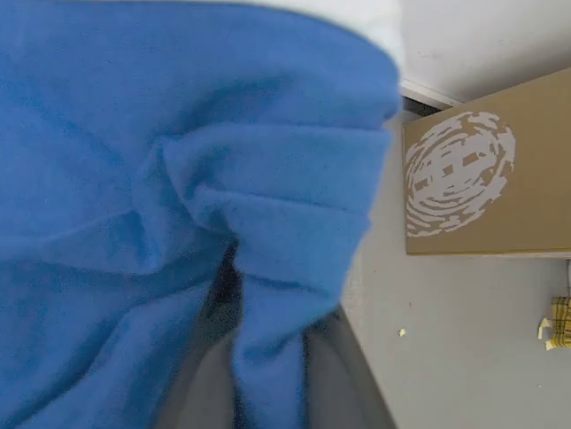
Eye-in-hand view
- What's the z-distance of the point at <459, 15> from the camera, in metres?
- The camera is 0.546m from the point at <459, 15>.
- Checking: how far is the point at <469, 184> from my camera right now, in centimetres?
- 66.7cm from the camera.
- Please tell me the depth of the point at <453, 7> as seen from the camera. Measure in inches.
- Somewhere near 20.9in.
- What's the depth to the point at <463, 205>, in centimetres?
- 67.1cm or so.
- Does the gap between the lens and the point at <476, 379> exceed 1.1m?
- no
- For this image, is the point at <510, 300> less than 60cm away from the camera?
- no
